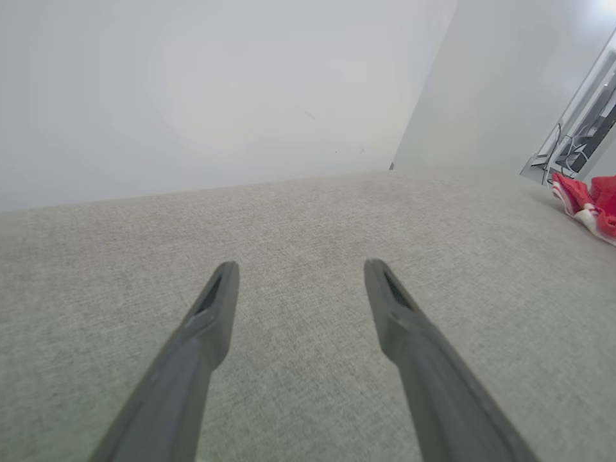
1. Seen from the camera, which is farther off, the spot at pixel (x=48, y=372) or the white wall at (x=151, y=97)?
That would be the white wall at (x=151, y=97).
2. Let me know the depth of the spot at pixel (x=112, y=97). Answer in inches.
The depth is 12.0 inches.
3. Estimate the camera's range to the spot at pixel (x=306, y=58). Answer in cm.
It's about 41.1 centimeters away.
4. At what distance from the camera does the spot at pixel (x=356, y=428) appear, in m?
I'd say 0.118 meters.
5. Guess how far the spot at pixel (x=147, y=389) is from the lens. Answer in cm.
6.2 centimeters, roughly.
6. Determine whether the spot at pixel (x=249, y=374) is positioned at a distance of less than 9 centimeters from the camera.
No.
